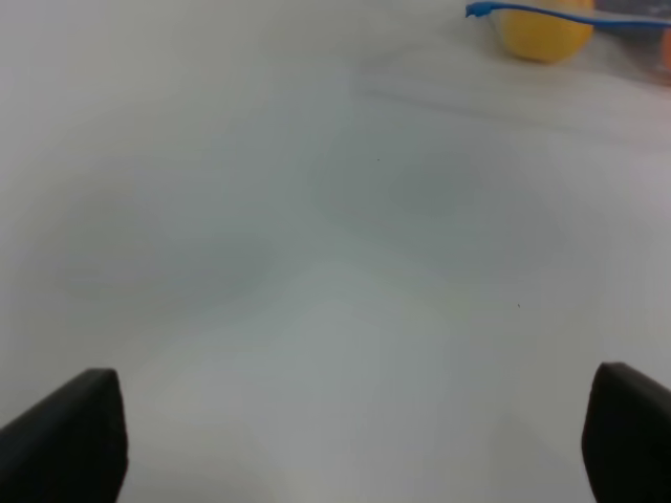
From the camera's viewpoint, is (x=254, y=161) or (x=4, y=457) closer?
(x=4, y=457)

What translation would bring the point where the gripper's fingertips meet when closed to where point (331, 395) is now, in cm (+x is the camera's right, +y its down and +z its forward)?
(-0.9, 5.8, 27.8)

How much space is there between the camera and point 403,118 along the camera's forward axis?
534 mm

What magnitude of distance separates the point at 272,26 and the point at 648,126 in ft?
1.11

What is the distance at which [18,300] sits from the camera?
17.10 inches

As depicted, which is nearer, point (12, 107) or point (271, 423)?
point (271, 423)

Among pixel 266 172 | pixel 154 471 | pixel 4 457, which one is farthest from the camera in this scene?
pixel 266 172

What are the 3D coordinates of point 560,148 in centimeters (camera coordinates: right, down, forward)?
(17.6, -8.6, 51.6)

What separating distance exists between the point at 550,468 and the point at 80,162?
0.41 metres

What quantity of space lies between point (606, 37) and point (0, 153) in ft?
1.75

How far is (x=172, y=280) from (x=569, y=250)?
287 mm

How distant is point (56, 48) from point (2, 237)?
7.98 inches

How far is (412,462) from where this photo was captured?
14.88 inches

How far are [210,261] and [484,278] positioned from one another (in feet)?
0.65

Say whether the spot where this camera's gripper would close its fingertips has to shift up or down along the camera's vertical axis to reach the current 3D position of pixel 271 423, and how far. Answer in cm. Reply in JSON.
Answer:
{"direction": "down", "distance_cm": 7.3}

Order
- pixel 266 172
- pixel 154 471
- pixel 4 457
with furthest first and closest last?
pixel 266 172
pixel 154 471
pixel 4 457

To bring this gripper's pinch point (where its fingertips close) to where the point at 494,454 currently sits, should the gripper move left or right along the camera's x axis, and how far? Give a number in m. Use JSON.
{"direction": "right", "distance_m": 0.088}

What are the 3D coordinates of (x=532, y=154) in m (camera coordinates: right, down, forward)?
(0.153, -0.081, 0.512)

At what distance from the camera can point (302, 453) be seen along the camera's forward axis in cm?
37.9

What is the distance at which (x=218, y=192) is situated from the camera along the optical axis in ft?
1.62

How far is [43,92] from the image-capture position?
546 mm

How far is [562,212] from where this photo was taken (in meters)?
0.48

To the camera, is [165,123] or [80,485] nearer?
[80,485]

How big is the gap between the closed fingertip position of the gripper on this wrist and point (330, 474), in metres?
0.27

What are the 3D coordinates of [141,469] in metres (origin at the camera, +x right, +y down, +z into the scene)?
(-0.116, 0.124, 0.370)

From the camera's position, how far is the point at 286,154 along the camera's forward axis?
515 millimetres

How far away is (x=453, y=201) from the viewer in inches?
19.30
